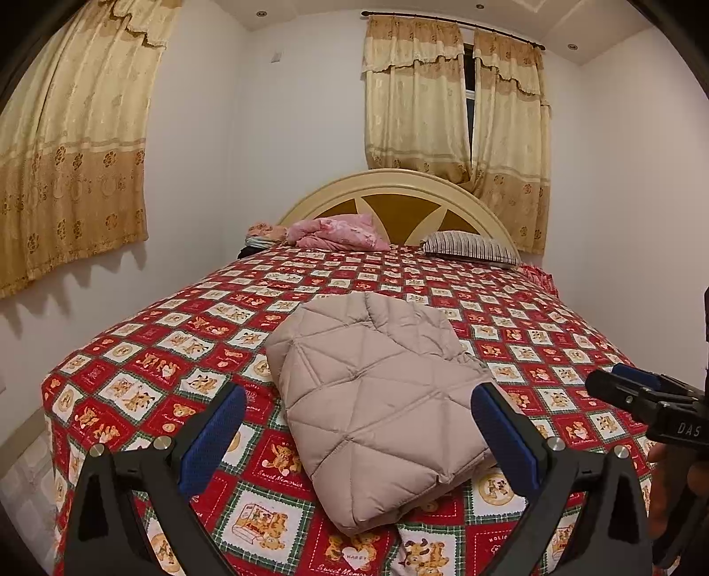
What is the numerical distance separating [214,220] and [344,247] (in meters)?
1.238

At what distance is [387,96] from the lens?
158.7 cm

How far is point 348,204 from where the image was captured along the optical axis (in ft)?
6.160

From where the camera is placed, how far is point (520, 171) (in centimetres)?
159.6

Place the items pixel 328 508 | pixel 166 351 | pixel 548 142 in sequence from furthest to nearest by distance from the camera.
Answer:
pixel 548 142 > pixel 166 351 > pixel 328 508

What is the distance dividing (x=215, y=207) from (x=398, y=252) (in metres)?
1.519

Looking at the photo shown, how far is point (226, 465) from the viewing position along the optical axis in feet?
0.864

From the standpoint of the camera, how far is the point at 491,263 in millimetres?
1517

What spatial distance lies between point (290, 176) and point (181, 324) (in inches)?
67.19

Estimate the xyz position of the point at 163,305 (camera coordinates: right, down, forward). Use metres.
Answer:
(-0.597, -0.002, 0.686)

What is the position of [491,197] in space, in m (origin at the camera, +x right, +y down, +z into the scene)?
(0.978, -0.789, 1.727)

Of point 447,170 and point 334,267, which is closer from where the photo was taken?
point 334,267

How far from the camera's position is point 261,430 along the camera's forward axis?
13.11 inches

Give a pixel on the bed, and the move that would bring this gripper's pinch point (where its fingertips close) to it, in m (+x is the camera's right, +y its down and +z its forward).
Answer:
(146,355), offset (-0.433, 0.067, 0.302)

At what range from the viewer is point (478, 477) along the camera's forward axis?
0.895ft

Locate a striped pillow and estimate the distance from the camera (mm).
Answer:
[470,248], 1516 mm

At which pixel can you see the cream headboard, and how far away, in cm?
(399, 195), 180.1 cm

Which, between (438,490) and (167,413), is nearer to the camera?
(438,490)

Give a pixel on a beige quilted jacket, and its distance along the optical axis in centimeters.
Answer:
[377,399], 27.5 centimeters

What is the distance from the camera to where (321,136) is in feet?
5.847

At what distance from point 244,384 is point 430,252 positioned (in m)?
1.418
